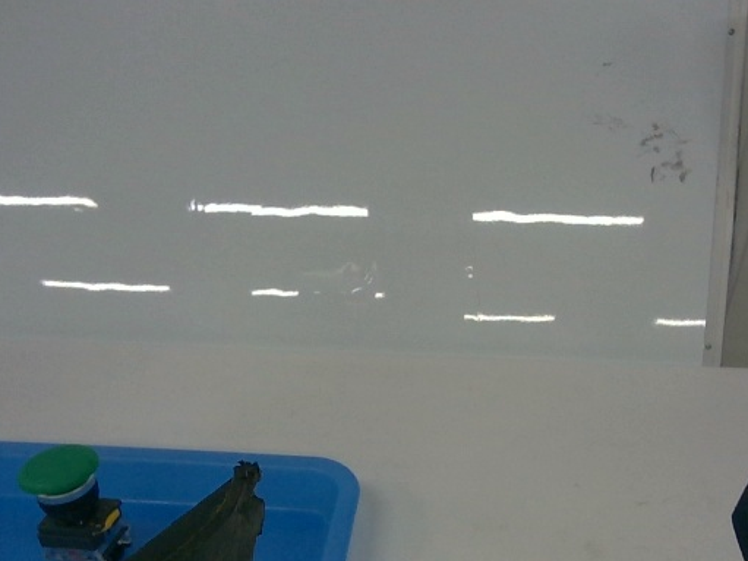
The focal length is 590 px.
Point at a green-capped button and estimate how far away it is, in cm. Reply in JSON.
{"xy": [62, 467], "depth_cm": 32.0}
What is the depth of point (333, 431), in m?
0.488
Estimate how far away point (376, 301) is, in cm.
61.5
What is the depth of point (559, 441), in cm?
49.3
